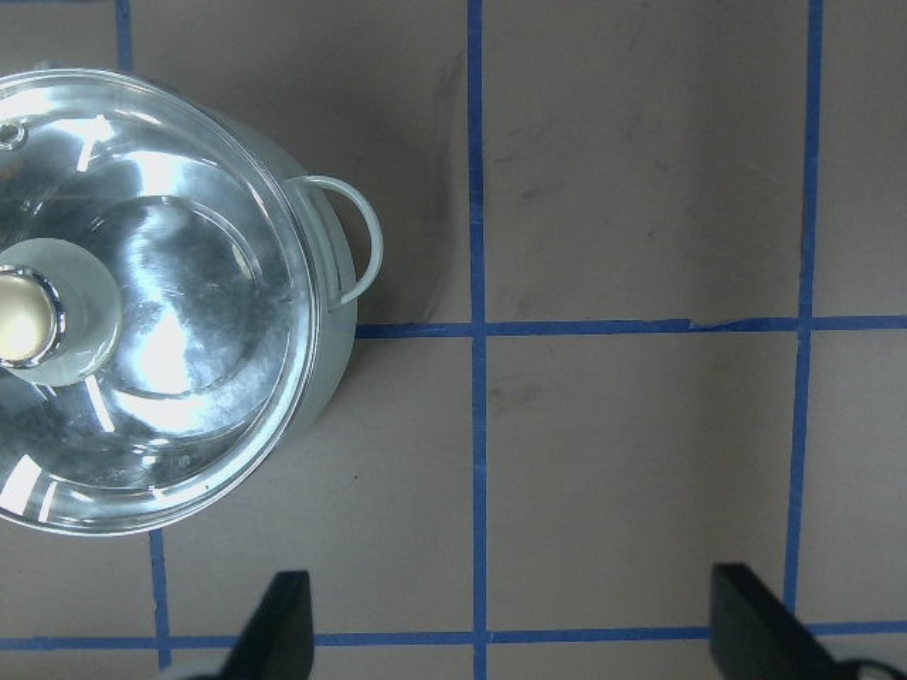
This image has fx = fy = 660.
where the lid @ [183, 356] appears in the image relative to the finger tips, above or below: above
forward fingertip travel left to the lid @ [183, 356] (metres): 0.24
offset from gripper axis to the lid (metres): 0.18 left / 0.03 up
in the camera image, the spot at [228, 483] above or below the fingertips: above
